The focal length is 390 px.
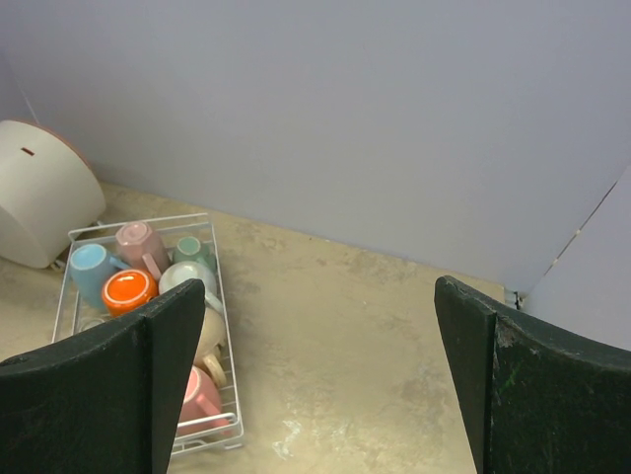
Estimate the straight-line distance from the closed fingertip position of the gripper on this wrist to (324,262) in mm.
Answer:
722

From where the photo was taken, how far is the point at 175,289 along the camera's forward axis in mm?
130

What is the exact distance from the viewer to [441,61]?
58.7cm

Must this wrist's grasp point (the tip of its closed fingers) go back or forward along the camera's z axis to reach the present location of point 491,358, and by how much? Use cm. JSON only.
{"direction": "back", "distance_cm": 4.9}

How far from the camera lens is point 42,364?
0.070m

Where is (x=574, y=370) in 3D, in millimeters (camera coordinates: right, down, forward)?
(44, 23, 67)

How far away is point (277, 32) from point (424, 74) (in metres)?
0.248

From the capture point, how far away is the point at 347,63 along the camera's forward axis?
631 millimetres

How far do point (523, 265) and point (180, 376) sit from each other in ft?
2.724

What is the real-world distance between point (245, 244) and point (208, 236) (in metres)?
0.089

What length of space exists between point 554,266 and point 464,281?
7.04 inches

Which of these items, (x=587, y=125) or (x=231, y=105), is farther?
(x=231, y=105)

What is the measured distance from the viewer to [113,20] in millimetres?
694

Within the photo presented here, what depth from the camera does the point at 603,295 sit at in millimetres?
580

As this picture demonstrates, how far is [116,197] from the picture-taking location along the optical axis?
97.3 centimetres

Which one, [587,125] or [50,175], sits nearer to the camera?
[587,125]

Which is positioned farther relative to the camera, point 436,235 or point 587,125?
point 436,235

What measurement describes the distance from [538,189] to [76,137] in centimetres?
102.8

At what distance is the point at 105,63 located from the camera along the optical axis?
2.496 feet

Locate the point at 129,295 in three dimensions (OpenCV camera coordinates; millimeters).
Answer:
(-316, 88, 631)

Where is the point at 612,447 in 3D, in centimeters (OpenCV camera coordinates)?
(4.8, 3.4, 6.3)

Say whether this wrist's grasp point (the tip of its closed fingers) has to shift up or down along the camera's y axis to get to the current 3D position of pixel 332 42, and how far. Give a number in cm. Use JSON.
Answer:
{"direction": "up", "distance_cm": 33.4}

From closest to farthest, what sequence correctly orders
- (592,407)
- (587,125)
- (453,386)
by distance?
(592,407) → (587,125) → (453,386)

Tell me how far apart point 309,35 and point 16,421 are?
665 mm

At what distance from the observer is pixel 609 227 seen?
619mm

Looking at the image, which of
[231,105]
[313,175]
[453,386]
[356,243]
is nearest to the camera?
[453,386]

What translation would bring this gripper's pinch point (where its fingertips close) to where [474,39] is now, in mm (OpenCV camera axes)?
(222, -309, 405)
